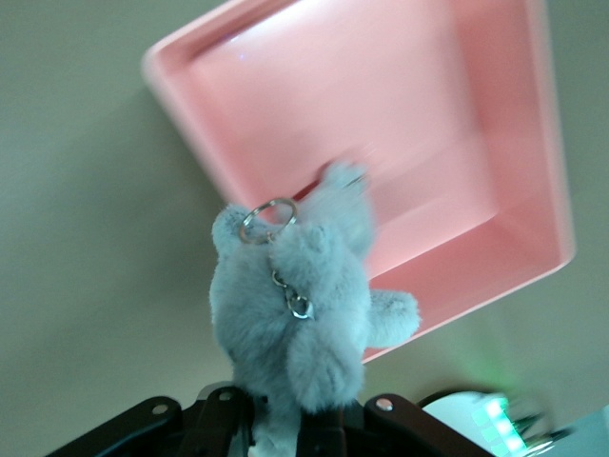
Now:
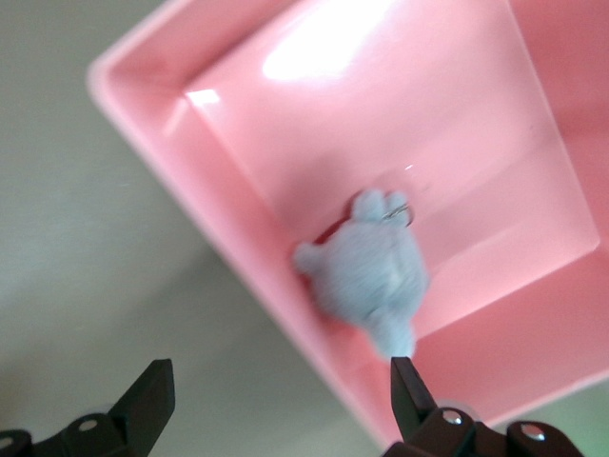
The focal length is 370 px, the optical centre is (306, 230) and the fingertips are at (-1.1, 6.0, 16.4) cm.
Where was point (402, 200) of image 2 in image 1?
[361, 171]
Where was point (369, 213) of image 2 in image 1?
[336, 180]
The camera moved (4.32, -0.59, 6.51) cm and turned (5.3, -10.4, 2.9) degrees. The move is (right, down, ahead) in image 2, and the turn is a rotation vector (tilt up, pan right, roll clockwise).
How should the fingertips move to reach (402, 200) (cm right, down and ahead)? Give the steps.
In image 1: (361, 171)
Lens distortion: small
Without the rotation = (361, 171) rotated by (-5.3, 10.4, -2.9) degrees = (429, 199)
Shift in x = 429 - 402 = 27 px
Pixels from centre = 429 - 306 = 123 px
Depth = (focal length × move right - pixels from centre × move ahead) / shift = (370 × 4.32 - 123 × 6.51) / 27 = (1598.4 - 800.73) / 27 = 797.67 / 27 = 29.5 cm
Right of the camera = (x - centre x) × depth / focal length = (402 - 306) × 29.5 / 370 = 7.7 cm
Down from the camera = (y - centre y) × depth / focal length = (200 - 230) × 29.5 / 370 = -2.4 cm
Offset = (right, down, depth) - fingertips = (7.7, -2.4, 29.5) - (-1.1, 6.0, 16.4) = (8.8, -8.4, 13.1) cm
Between the fingers? no
